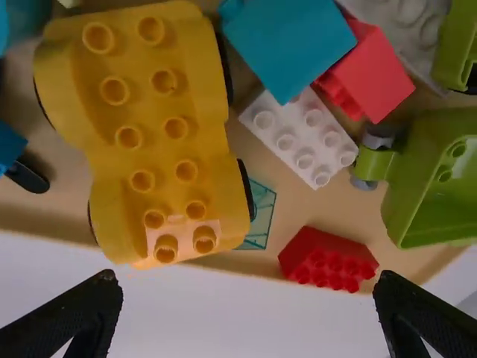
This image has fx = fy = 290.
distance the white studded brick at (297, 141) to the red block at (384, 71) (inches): 2
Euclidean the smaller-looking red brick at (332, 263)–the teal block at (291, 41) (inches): 6
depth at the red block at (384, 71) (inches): 4
